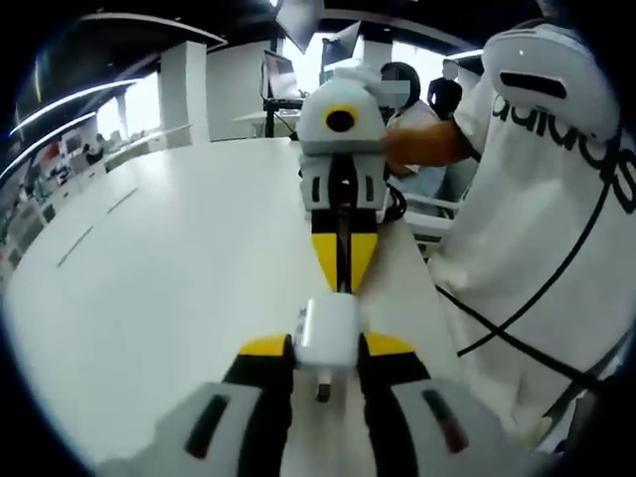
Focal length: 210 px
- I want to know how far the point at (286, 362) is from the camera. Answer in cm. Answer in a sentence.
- The estimated depth of the point at (286, 362) from the camera is 8.2 centimeters.
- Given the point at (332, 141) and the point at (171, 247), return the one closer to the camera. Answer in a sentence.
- Looking at the point at (332, 141) and the point at (171, 247), the camera sits closer to the point at (332, 141).
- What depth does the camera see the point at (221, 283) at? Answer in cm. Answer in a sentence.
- The point at (221, 283) is at a depth of 16.9 centimeters.
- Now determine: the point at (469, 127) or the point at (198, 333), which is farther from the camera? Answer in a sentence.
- Comparing the point at (198, 333) and the point at (469, 127), the more distant object is the point at (469, 127).
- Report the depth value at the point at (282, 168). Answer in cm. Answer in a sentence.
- Along the camera's viewing axis, the point at (282, 168) is 41.1 centimeters out.
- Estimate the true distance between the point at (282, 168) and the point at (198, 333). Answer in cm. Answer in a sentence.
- The point at (282, 168) and the point at (198, 333) are 35.7 centimeters apart.
